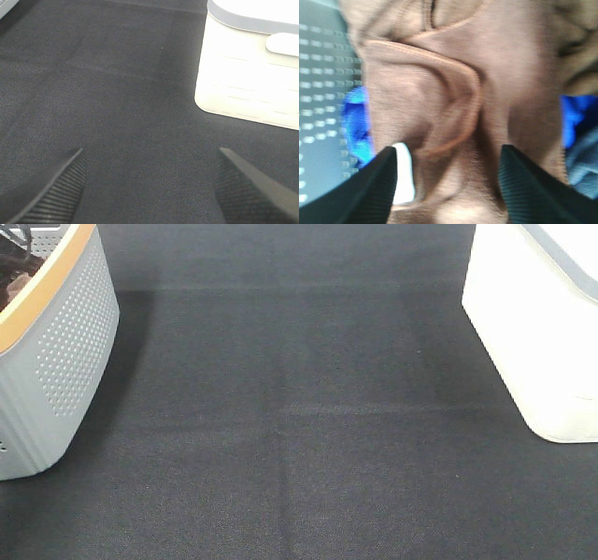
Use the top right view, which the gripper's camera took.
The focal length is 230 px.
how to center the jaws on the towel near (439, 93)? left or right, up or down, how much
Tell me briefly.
Move 0.5 cm to the left and 2.3 cm up.
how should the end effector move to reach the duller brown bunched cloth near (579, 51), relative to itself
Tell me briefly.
That's 7.2 cm to the right, 5.3 cm up and 2.6 cm forward.
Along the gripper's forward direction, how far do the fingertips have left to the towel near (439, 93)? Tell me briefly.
Approximately 4.5 cm.
